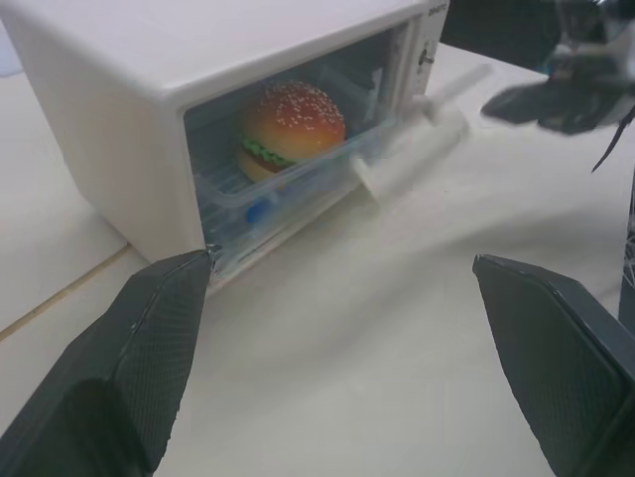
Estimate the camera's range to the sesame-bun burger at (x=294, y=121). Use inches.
Approx. 11.7 inches.
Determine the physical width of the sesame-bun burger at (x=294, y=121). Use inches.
Approx. 3.2 inches.
